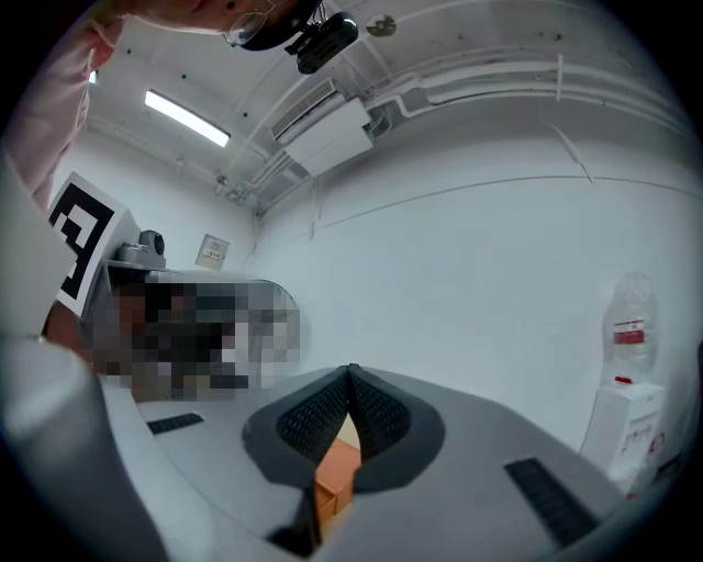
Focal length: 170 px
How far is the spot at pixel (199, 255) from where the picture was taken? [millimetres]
2063
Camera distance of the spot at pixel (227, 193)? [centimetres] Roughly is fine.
227
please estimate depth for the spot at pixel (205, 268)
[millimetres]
2151
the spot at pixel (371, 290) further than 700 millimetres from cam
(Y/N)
Y
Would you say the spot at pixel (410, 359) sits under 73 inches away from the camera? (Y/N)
Y
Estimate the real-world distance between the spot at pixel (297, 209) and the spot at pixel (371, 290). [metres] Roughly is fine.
1.82
